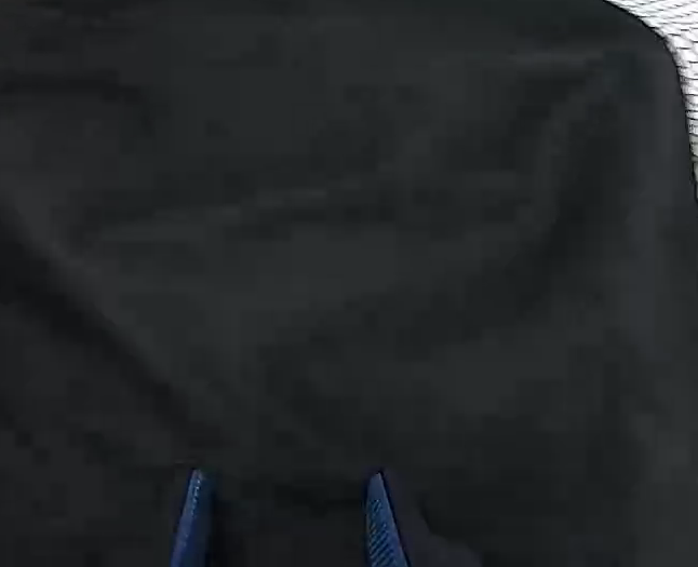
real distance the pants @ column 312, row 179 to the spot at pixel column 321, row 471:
8.1 centimetres.
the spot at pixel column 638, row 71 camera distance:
22.3 centimetres.
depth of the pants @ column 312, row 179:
17.4 centimetres.
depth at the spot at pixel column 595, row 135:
19.4 centimetres.
